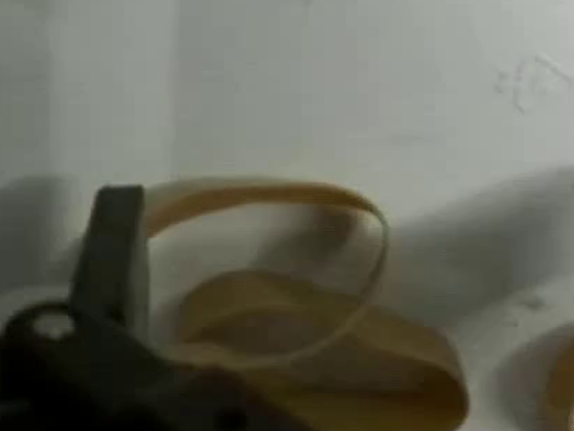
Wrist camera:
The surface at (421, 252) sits 0.185m from the camera.
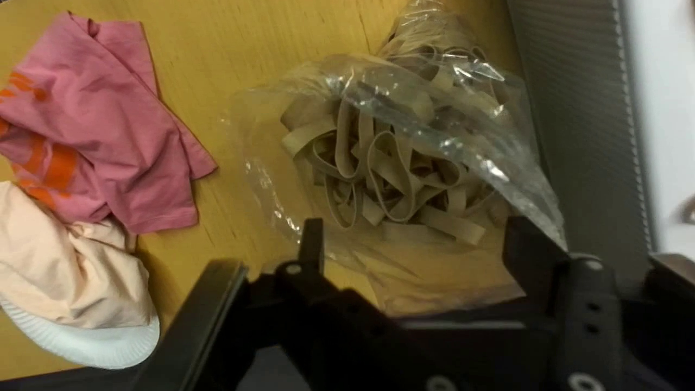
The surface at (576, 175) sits 0.309m from the camera.
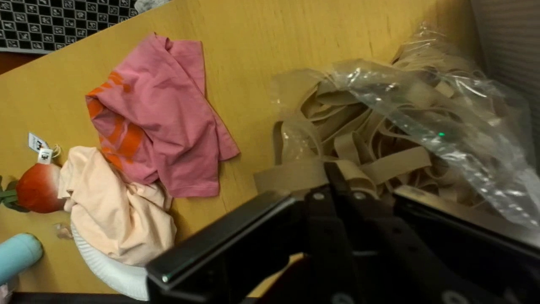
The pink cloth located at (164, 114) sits 0.384m from the camera.
